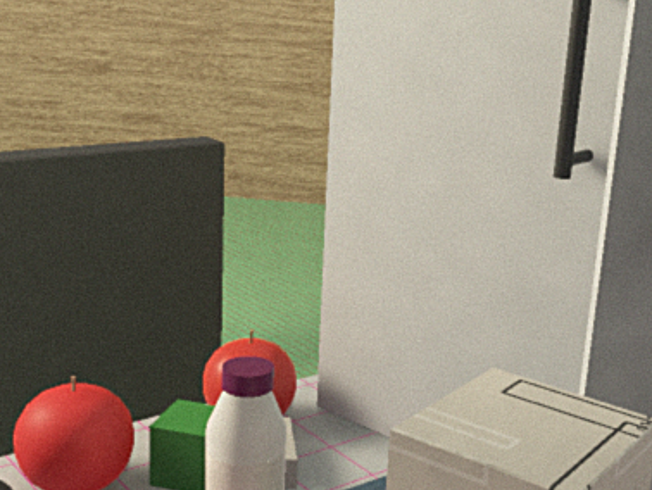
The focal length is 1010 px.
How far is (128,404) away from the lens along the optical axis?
7.324 feet

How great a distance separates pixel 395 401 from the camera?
77.0 cm

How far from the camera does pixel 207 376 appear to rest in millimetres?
781

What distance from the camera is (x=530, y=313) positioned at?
0.67 meters

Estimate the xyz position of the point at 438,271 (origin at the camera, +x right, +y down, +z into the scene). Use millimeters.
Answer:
(80, 19, 719)

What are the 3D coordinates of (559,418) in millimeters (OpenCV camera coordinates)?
(85, 63, 364)

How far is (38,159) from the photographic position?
197.4cm

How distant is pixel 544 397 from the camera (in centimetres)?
38.0

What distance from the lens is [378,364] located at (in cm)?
77.5

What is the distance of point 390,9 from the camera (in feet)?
2.31

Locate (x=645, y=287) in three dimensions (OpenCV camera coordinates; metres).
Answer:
(0.151, 0.020, 0.470)

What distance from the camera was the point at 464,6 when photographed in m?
0.66
